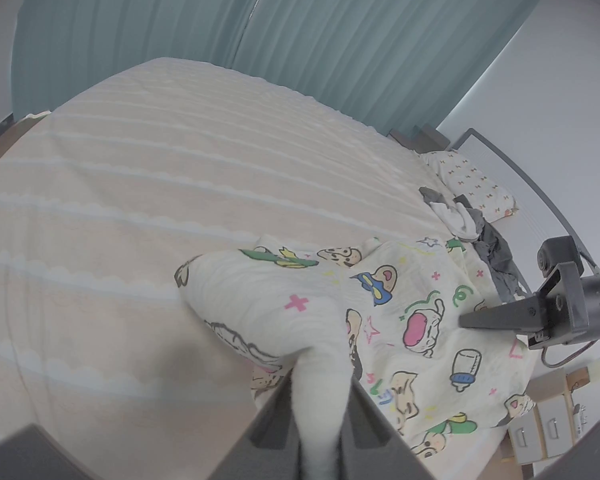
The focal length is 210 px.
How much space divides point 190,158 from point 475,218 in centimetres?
80.9

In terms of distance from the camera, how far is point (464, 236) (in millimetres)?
560

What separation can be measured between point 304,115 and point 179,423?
824 mm

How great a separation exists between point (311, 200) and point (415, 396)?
0.293 metres

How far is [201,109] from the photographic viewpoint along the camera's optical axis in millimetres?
415

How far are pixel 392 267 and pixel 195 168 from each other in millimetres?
284

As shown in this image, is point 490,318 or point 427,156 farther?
point 427,156

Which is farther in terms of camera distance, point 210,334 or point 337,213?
point 337,213

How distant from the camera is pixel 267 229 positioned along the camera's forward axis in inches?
9.91

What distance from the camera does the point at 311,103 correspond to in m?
0.893

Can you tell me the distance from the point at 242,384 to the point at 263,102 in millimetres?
732

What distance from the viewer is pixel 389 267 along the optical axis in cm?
17.6

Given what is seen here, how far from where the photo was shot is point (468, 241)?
583 mm

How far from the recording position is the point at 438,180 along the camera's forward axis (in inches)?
42.16

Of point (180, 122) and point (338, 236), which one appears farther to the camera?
point (180, 122)

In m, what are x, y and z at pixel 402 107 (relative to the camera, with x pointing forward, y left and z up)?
(1.432, -0.811, 1.117)

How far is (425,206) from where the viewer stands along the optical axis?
1.941ft

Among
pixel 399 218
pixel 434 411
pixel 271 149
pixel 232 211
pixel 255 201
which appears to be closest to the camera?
pixel 434 411

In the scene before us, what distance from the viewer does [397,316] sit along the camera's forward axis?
151 mm

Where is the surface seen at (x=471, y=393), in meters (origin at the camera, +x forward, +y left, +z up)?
(0.095, -0.126, -0.111)

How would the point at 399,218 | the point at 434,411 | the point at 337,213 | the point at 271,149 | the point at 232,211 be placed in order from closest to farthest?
the point at 434,411
the point at 232,211
the point at 337,213
the point at 271,149
the point at 399,218

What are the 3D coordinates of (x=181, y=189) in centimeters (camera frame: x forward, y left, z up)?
(23.9, 14.7, 6.5)

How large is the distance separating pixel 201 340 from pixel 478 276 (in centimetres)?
26.3
